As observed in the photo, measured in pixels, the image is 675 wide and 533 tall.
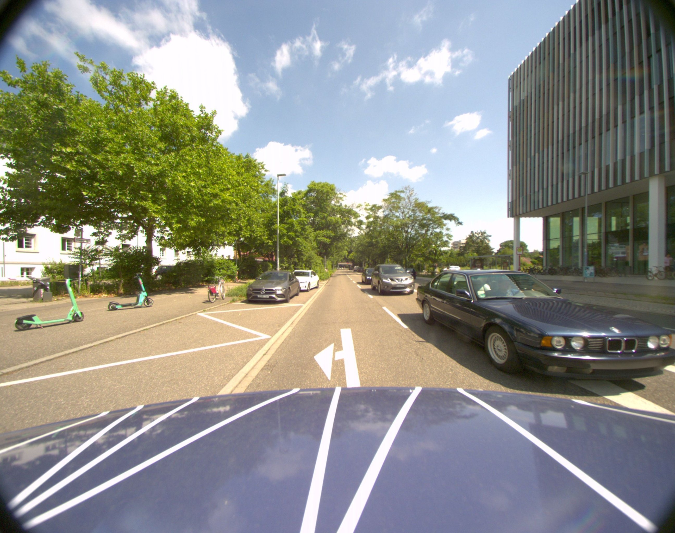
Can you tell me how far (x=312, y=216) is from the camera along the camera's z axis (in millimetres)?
34999

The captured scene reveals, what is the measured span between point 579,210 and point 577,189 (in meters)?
8.12

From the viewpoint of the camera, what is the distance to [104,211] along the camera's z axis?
1379 cm

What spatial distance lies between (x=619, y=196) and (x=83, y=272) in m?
42.1

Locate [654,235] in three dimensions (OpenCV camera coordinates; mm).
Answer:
(24632, -2612, 18480)

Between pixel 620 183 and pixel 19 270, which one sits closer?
pixel 19 270

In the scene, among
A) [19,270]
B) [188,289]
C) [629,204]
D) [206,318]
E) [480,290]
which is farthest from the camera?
[629,204]

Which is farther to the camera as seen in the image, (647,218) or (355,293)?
(647,218)

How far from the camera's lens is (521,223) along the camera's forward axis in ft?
107

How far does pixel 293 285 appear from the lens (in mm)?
11966

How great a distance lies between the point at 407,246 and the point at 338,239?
1485cm

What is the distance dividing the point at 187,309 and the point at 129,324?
2.35 meters

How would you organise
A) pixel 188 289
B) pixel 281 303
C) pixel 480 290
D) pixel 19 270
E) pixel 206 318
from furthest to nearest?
pixel 19 270, pixel 188 289, pixel 281 303, pixel 206 318, pixel 480 290

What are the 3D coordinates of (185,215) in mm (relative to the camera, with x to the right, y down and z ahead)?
(-8167, -2860, 12605)

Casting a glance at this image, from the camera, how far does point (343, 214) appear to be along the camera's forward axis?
124ft

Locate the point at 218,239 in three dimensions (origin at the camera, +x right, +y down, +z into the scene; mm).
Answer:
(-10505, -2605, 20729)

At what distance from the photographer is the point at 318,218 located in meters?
35.9

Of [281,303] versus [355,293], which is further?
[355,293]

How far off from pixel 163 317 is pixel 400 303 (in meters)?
8.43

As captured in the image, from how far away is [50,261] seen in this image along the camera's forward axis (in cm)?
2066

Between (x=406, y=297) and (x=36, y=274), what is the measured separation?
97.8 ft

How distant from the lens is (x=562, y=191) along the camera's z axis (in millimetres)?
25728

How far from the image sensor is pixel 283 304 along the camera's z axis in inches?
424
